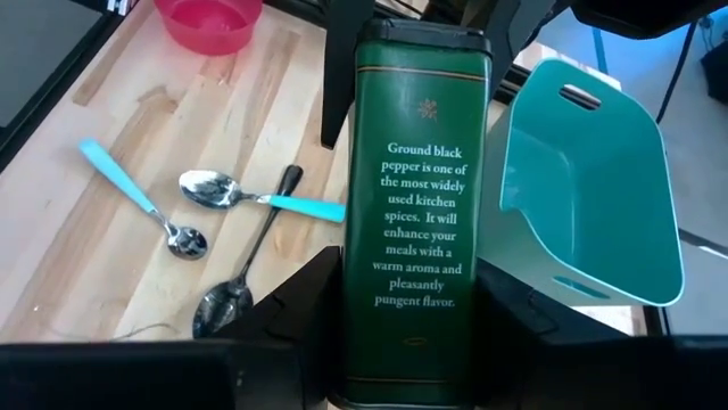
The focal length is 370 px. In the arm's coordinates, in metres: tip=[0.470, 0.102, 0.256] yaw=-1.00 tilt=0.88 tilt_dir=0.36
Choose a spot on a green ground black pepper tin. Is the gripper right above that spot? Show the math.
Green ground black pepper tin: pixel (419, 205)
Spot straight below the gripper: (398, 265)
Offset right in the image ≈ -0.009 m (measured parallel to the ground, though from here the point appears right of the landing spot)
Offset up in the image ≈ 0.000 m
Image right, in the arm's axes = (cos(yaw), sin(yaw)) = (cos(-1.00), sin(-1.00)) = (0.540, -0.841)
Image up, in the arm's axes = (-sin(yaw), cos(yaw)) = (0.841, 0.540)
Move = offset right × image right + offset up × image up = -0.009 × (0.540, -0.841) + 0.000 × (0.841, 0.540) = (-0.005, 0.008) m
Goal = tip + move = (0.470, 0.102) + (-0.005, 0.008) = (0.465, 0.110) m
Distance to move = √((-0.005)² + 0.008²) = 0.009 m
Lined up (within 0.02 m)? 0.009 < 0.02, so yes
